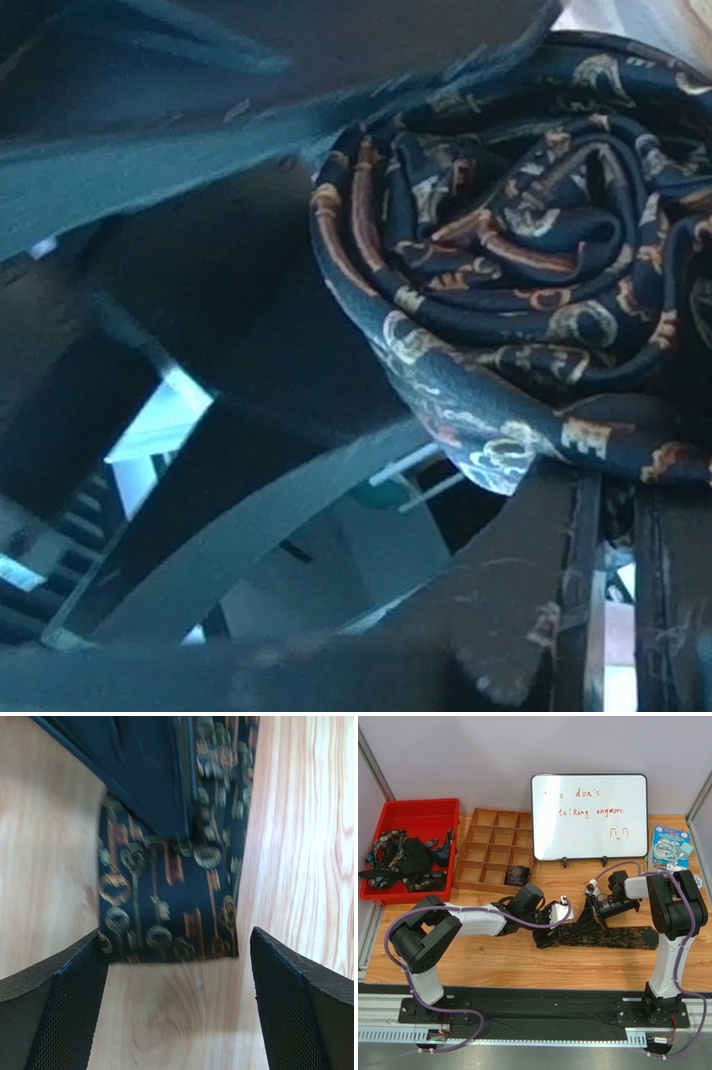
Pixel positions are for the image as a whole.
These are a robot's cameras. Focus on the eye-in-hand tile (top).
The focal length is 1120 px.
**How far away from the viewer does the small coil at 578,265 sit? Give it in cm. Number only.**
13.1

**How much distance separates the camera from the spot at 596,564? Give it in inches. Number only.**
3.8

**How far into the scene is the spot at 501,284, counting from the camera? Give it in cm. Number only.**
13.6

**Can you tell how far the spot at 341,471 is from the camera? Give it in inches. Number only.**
8.7

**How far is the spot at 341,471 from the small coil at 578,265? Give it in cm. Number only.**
10.0

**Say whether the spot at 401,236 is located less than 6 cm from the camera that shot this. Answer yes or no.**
no

